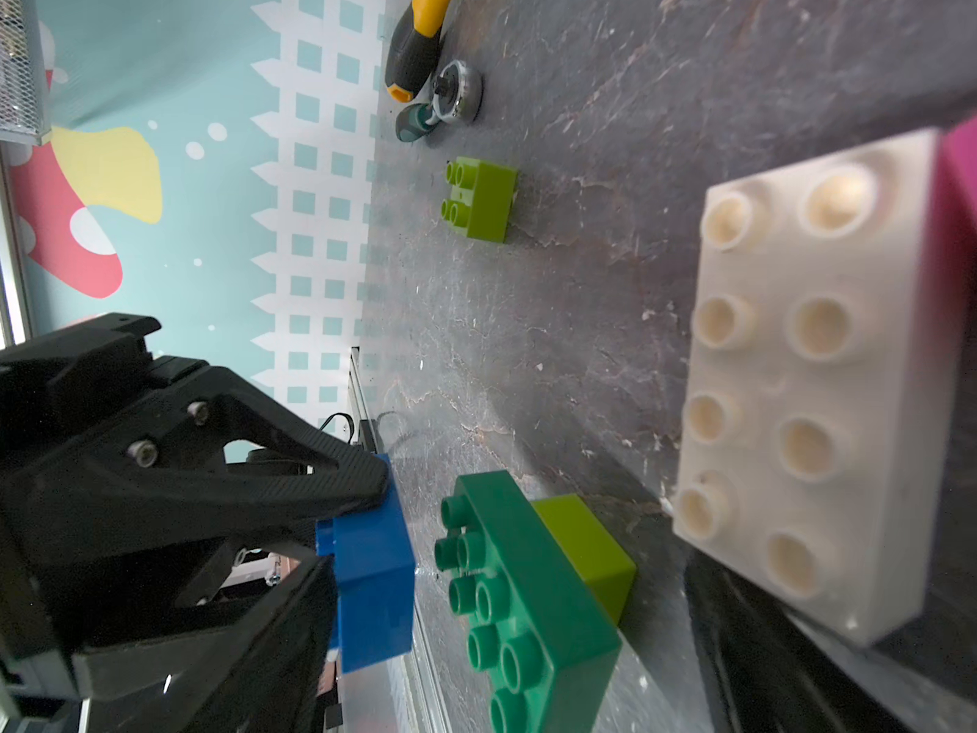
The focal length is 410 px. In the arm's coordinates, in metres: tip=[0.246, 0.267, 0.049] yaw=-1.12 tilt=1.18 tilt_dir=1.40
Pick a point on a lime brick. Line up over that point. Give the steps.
Lime brick: at (596, 556)
Spot straight below the gripper: (538, 581)
Gap right in the image ~ -0.009 m, after correcting for the viewing angle (in raw pixels, the point is right of the landing spot)
Gap up in the image ~ 0.000 m
Image right, in the arm's axes = (cos(yaw), sin(yaw)) = (cos(-1.12), sin(-1.12)) = (0.436, -0.900)
Image up, in the arm's axes = (-sin(yaw), cos(yaw)) = (0.900, 0.436)
Move = gap right * image right + gap up * image up = -0.009 * (0.436, -0.900) + 0.000 * (0.900, 0.436) = (-0.004, 0.008) m
Target = tip + move = (0.246, 0.267) + (-0.004, 0.008) = (0.242, 0.275) m
Length of the move = sqrt((-0.004)**2 + 0.008**2) = 0.009 m
Lined up already (within 0.02 m)? 0.009 < 0.02, so yes
